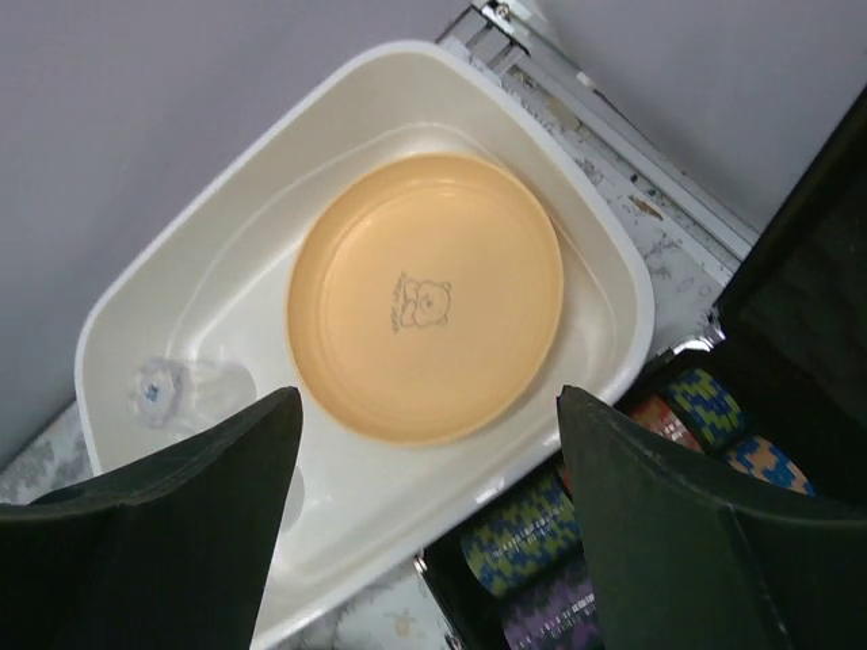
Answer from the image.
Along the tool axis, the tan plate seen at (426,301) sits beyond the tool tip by 18 centimetres.
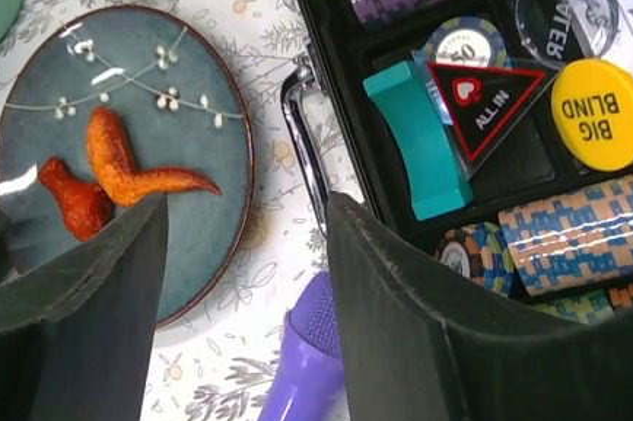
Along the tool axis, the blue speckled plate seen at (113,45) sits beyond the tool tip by 21 centimetres.
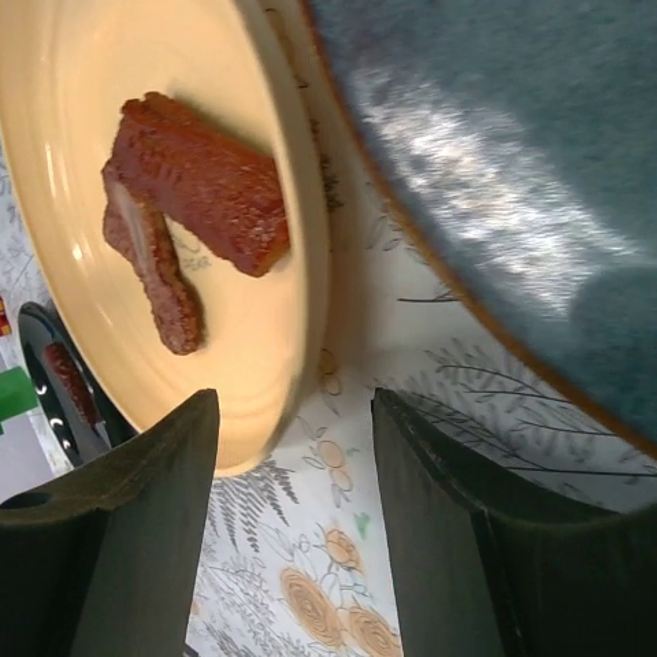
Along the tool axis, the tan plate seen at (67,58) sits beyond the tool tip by 14 centimetres.
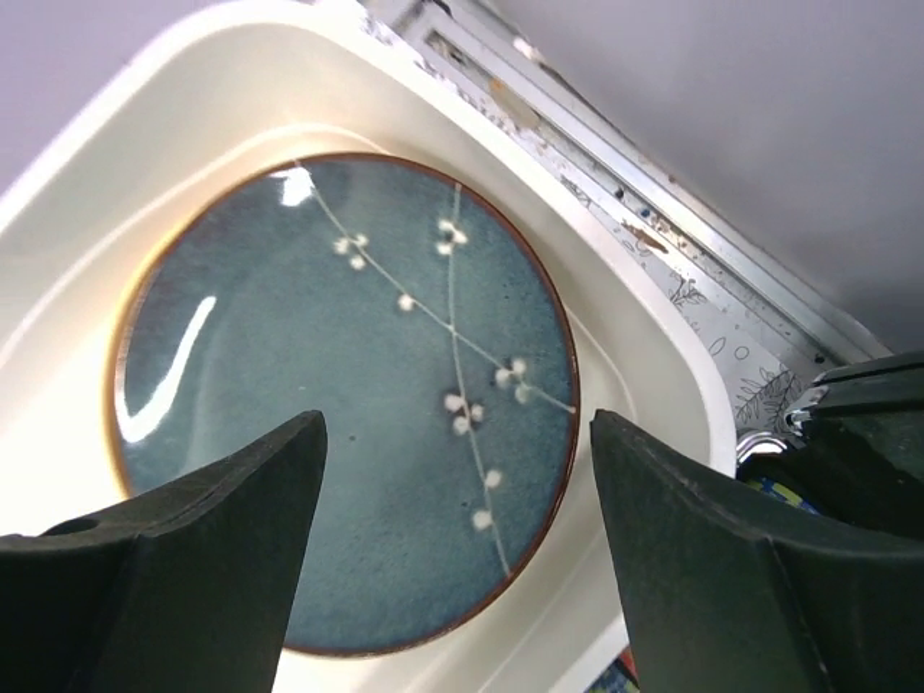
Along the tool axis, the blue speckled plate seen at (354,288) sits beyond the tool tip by 11 centimetres.
